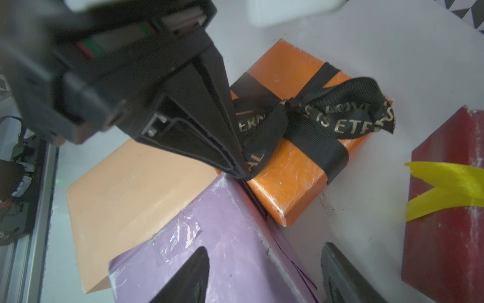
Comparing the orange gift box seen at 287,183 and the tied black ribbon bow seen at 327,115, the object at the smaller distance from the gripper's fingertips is the orange gift box.
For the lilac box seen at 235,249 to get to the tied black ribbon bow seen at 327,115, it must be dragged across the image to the right.
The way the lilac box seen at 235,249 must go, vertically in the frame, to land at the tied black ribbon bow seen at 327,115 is up.
